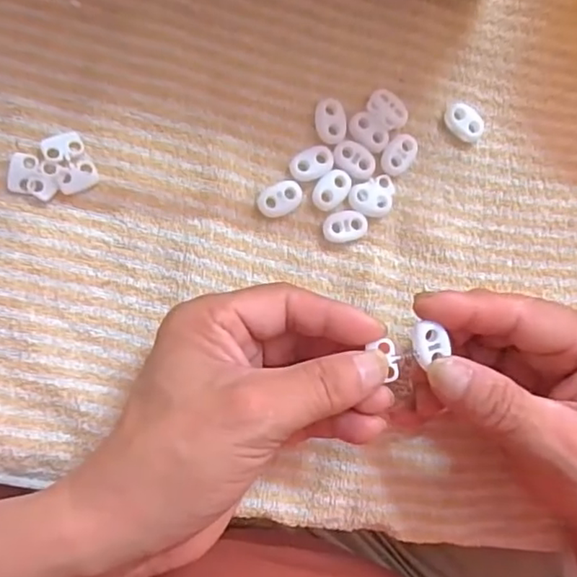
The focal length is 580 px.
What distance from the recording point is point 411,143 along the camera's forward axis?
293 millimetres

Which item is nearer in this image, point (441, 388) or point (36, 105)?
point (441, 388)

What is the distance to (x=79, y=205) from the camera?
27.0 cm

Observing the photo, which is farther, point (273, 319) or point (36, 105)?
point (36, 105)

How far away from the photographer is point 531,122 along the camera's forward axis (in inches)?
12.26

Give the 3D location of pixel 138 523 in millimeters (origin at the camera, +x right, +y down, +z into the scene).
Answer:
(-50, 79, 194)

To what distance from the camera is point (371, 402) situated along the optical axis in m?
0.24

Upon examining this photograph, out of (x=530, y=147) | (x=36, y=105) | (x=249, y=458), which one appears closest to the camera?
(x=249, y=458)

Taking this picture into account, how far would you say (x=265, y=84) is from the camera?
28.8cm

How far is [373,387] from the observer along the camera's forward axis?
0.23 m

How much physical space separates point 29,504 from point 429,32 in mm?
285

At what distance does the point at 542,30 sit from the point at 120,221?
244 mm

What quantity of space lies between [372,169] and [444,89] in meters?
0.06

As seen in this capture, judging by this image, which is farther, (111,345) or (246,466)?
(111,345)

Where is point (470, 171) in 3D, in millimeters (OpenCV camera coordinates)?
(96, -62, 305)

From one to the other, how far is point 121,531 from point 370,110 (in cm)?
21.8

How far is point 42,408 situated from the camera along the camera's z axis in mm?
263

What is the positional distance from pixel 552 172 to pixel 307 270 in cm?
14.5

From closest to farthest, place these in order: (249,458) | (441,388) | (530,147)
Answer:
(249,458) → (441,388) → (530,147)

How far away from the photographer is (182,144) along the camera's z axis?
27.9 centimetres

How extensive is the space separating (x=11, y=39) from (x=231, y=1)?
0.10 m

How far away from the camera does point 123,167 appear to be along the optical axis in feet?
0.90

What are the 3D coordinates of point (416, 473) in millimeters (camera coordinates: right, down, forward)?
(65, 93, 292)
